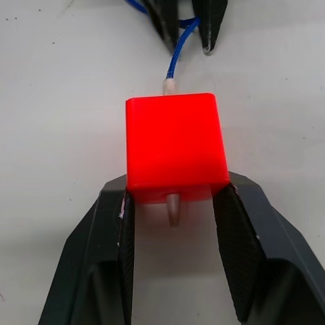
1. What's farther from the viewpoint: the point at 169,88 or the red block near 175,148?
The point at 169,88.
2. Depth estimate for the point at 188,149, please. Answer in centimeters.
7.8 centimeters.
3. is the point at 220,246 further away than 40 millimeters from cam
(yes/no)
Yes.
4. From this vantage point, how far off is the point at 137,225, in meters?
0.093 meters.
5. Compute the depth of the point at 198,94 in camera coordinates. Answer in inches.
3.3 inches.
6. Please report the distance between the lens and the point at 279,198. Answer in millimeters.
98 millimeters.
